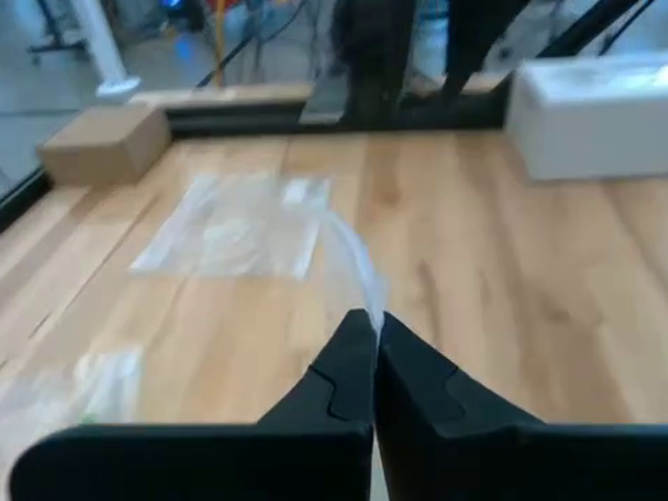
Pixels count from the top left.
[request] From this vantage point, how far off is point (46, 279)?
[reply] 38.7 cm from the camera.
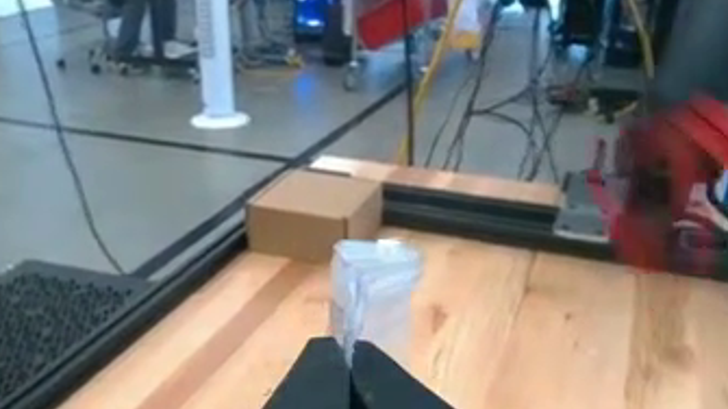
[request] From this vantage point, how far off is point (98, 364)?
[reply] 51.3 cm from the camera.
